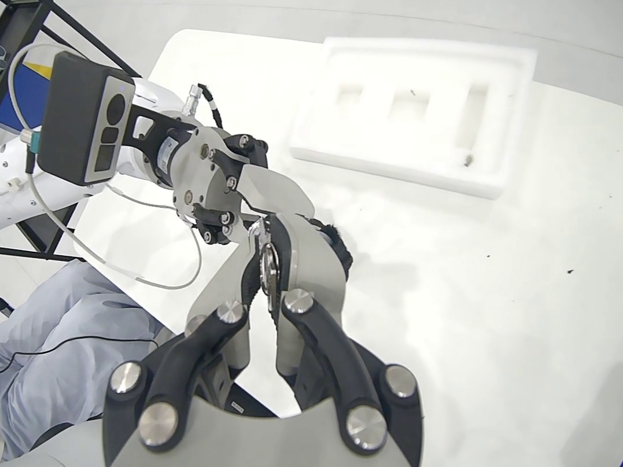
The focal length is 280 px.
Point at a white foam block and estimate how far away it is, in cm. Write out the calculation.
Pixel: (434, 113)
Opposite edges: (314, 83), (520, 126)
Span in pixels = √((520 - 314)² + (126 - 83)²) = 210 px
Physical span ≈ 29.8 cm
Depth = focal length × physical span / span in pixels = 280 × 29.8 / 210 = 39.7 cm
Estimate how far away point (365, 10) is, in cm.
112.5
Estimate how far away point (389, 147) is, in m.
0.393
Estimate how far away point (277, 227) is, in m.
0.114
